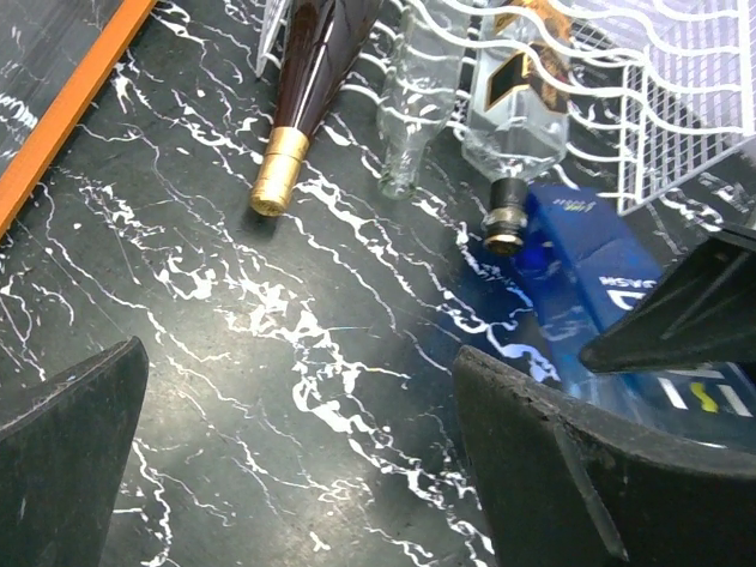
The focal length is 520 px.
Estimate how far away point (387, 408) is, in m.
0.386
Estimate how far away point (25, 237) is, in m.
0.369
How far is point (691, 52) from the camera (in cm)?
44.1
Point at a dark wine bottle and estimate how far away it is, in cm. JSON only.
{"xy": [332, 23], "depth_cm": 40.9}
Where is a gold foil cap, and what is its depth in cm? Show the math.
Position in the image: (289, 143)
Endpoints: (265, 214), (293, 129)
Apparent size = sqrt((293 - 265)**2 + (214 - 129)**2) = 89 px
Actual size ~ 6.7 cm
Distance from the camera = focal length * actual size / apparent size = 520 * 6.7 / 89 = 39.1 cm
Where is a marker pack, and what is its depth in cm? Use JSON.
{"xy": [590, 270], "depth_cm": 30.5}
